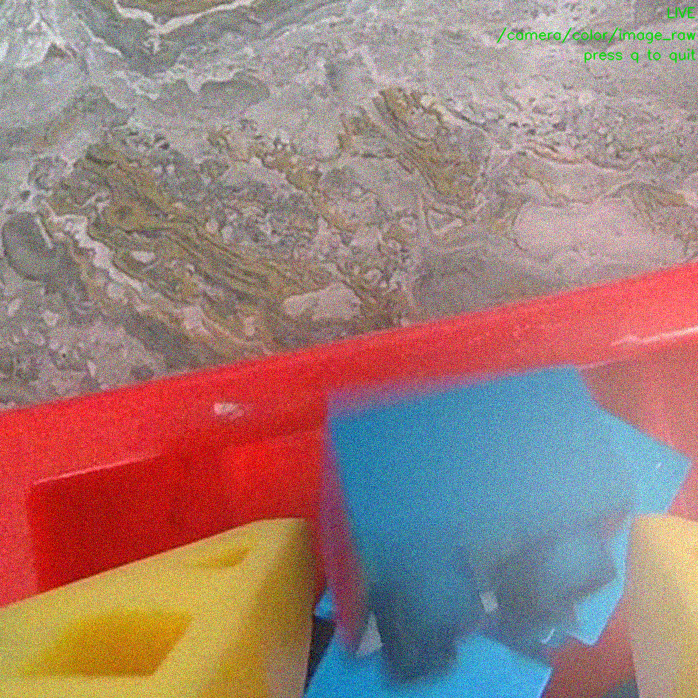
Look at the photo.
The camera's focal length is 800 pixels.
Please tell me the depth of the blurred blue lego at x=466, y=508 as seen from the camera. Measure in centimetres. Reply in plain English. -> The distance from the camera to the blurred blue lego at x=466, y=508 is 7.6 cm.
